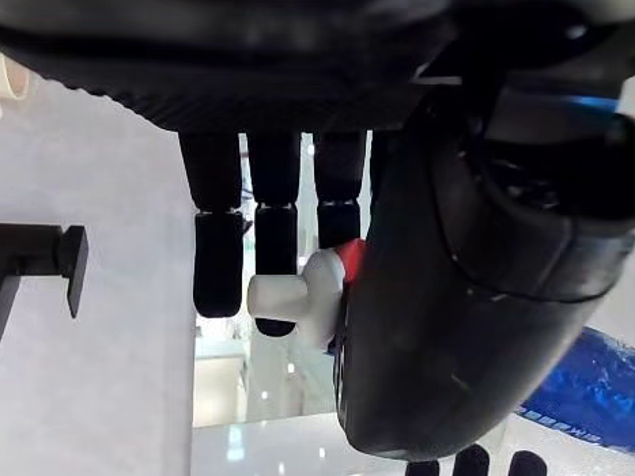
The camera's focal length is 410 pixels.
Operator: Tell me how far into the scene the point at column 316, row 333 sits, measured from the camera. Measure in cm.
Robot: That's 12.1 centimetres.
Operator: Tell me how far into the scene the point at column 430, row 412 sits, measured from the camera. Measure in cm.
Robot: That's 6.9 centimetres.
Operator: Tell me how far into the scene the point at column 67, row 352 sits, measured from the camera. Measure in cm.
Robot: That's 54.0 centimetres.
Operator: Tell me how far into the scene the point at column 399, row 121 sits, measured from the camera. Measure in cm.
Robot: That's 8.4 centimetres.
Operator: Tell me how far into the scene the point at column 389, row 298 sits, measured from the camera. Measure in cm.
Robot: That's 6.4 centimetres.
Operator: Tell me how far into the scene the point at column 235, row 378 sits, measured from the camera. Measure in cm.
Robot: That's 60.8 centimetres.
